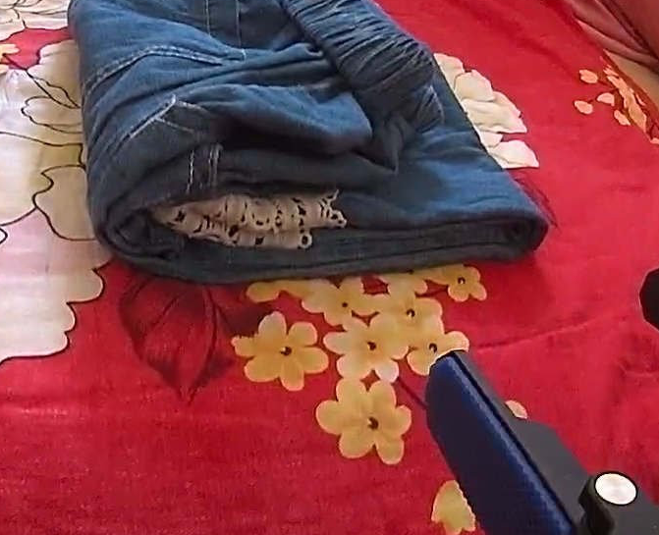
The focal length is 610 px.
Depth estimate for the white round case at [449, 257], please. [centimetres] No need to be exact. The camera can't see the white round case from here.
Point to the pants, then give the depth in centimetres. [283, 130], 18 cm
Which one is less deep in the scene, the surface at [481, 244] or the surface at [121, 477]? The surface at [121, 477].
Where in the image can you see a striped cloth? I can't spot any striped cloth.
